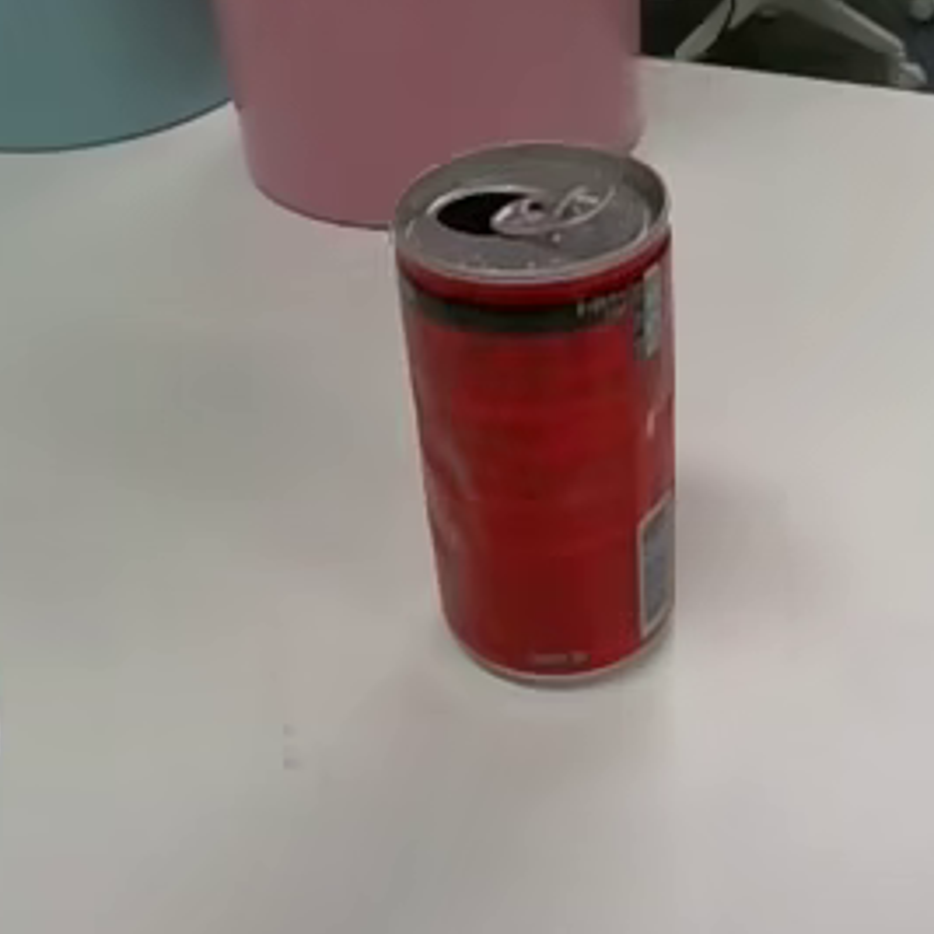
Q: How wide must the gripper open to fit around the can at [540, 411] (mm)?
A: 50
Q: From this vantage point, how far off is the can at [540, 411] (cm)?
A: 25.0
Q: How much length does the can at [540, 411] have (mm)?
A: 110
